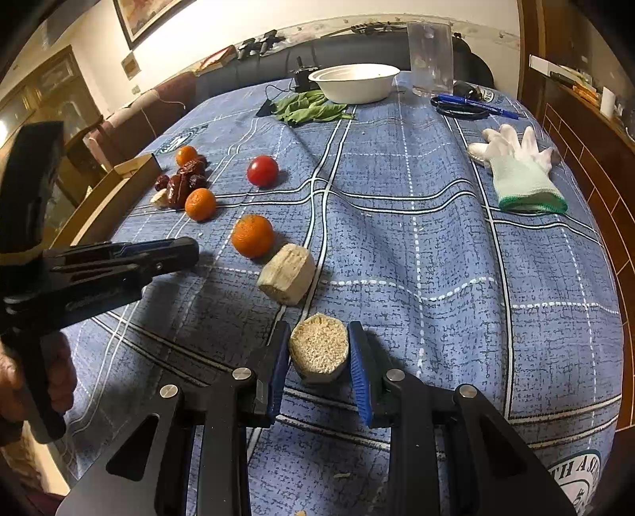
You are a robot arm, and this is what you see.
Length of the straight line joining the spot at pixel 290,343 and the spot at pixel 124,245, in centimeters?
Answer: 14.4 centimetres
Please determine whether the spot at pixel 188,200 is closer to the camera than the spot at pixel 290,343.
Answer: No
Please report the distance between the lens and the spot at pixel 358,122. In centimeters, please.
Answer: 27.0 centimetres
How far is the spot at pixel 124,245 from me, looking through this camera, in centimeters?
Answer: 14.1 centimetres
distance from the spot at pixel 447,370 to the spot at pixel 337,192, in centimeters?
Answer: 14.3 centimetres
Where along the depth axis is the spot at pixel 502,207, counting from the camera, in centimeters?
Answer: 14.5 centimetres
